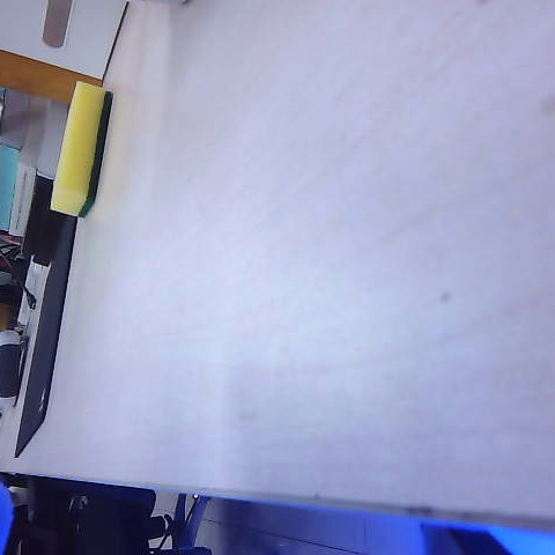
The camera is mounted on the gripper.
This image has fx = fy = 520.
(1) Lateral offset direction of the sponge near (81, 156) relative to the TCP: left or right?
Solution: Left, as far as I can tell.
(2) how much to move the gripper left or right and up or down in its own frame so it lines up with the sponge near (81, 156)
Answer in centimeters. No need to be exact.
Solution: It's 15 centimeters left and 7 centimeters down in the gripper's frame.
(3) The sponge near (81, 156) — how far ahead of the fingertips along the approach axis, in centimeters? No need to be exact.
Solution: Estimated 38 centimeters.
